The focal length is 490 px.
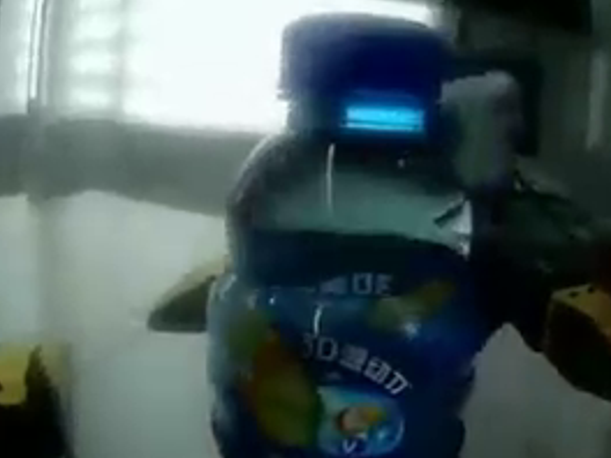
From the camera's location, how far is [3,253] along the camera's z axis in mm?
595

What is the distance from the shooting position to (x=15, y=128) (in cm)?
176.9

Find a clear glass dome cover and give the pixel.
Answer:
(153, 5)

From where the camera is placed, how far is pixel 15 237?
681mm

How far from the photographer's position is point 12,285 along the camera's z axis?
1.612 feet

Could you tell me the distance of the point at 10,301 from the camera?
44.8 centimetres

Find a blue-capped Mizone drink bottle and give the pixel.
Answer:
[341,378]

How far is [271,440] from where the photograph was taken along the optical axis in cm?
10.4
